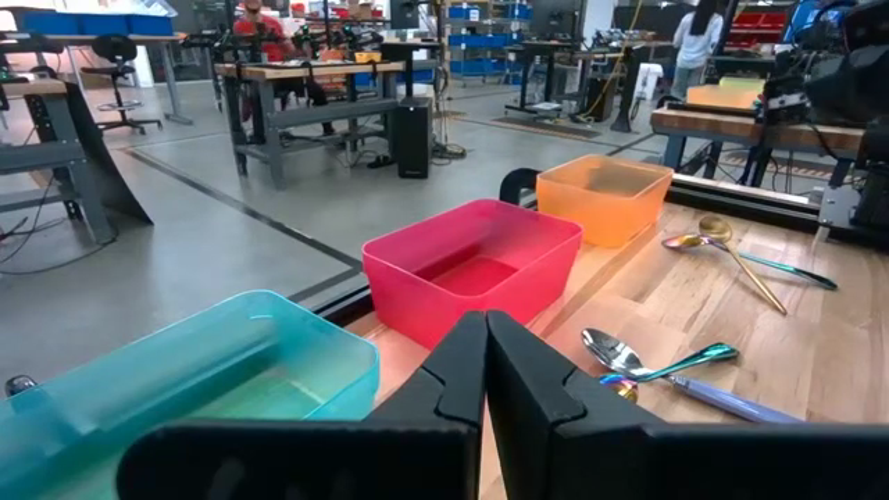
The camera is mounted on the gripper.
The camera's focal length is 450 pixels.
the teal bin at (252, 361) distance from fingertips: 25.3 centimetres
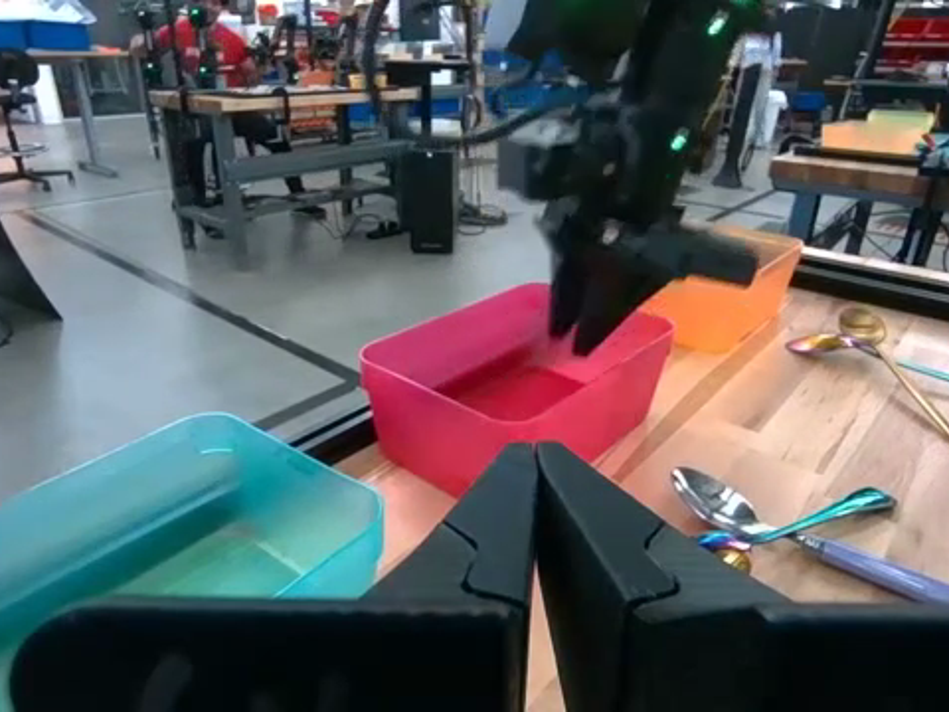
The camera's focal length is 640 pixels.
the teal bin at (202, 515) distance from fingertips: 25.3 centimetres
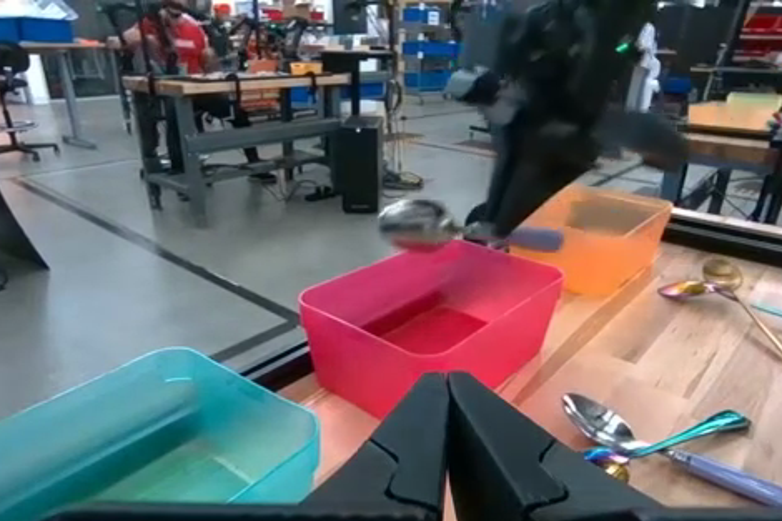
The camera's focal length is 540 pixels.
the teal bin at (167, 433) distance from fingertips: 25.4 centimetres
